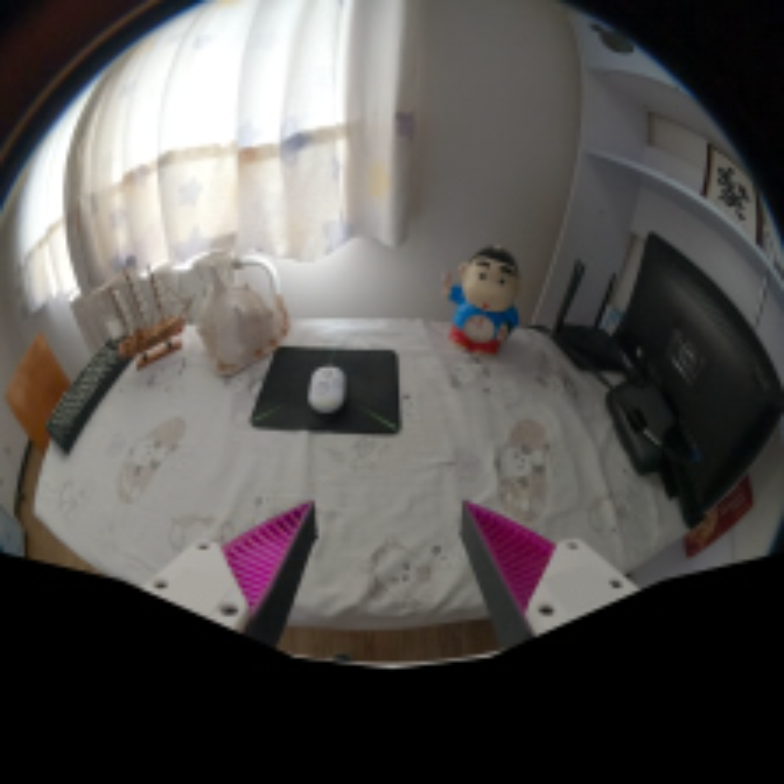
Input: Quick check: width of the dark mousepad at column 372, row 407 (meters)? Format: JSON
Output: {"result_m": 0.244}
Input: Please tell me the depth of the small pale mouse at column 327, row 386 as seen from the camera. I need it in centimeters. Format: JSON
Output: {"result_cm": 49.6}
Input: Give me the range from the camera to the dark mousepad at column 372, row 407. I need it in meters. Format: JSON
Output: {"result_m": 0.520}
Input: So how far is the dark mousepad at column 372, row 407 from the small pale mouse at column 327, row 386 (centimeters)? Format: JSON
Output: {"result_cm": 8.5}
